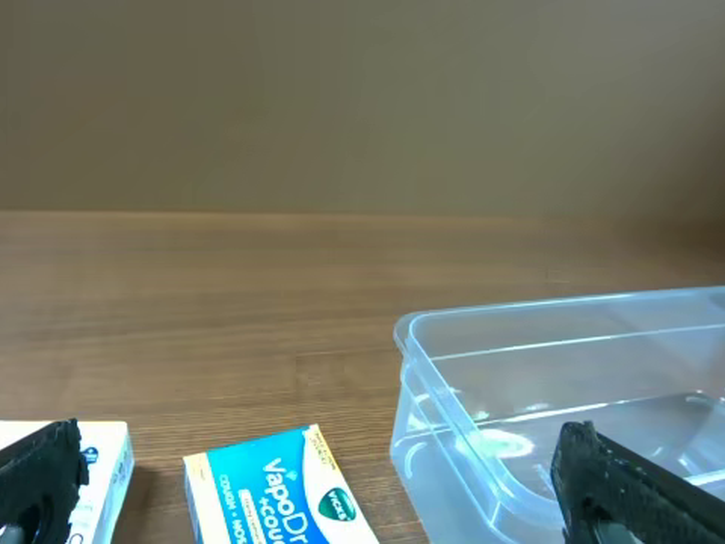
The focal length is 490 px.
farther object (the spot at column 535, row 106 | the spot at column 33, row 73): the spot at column 535, row 106
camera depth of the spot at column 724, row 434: 38.6 cm
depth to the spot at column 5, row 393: 31.1 cm
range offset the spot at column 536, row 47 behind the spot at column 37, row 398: 29.3 cm
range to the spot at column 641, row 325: 35.7 cm
